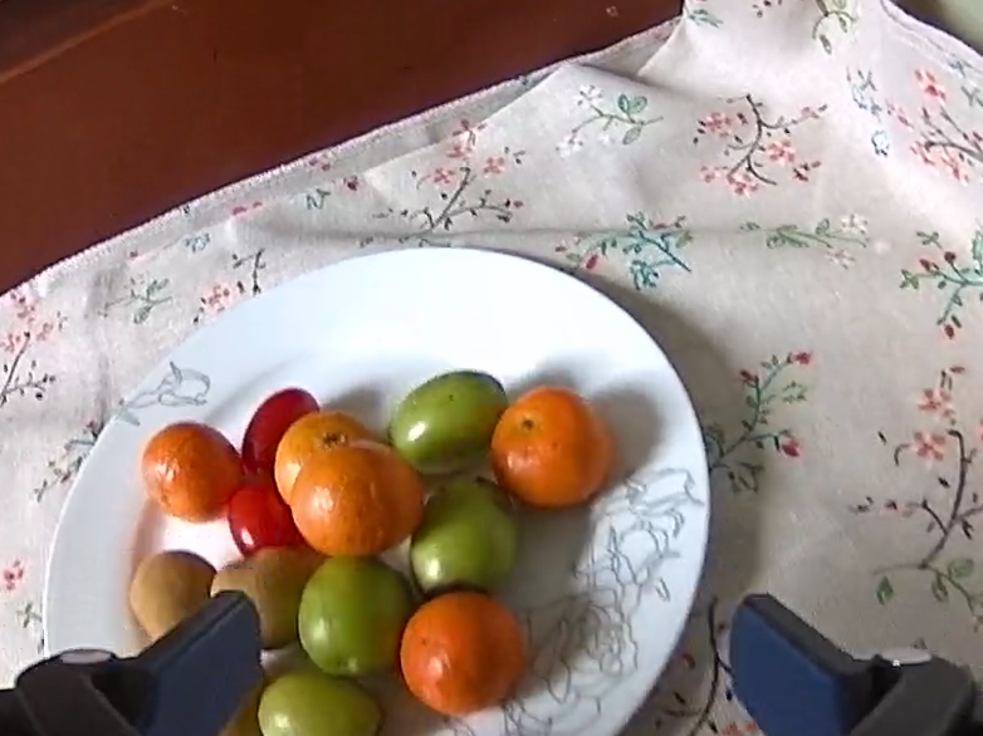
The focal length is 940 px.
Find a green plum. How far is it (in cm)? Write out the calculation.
Pixel: (445, 420)
Edges: (401, 402), (489, 438)
Size in the image = sqrt((489 - 401)^2 + (438 - 402)^2) = 95 px
True size ≈ 2.7 cm
Distance from the camera = focal length * true size / size in the image = 940 * 2.7 / 95 = 26.7 cm
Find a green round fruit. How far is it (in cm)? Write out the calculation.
Pixel: (355, 612)
Edges: (356, 558), (356, 676)
Size in the image = 676 - 558 = 118 px
True size ≈ 2.9 cm
Distance from the camera = focal length * true size / size in the image = 940 * 2.9 / 118 = 23.1 cm
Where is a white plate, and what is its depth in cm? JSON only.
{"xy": [606, 578], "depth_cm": 23.2}
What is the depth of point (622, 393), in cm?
26.4
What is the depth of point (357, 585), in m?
0.225
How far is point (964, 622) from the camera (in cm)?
20.1
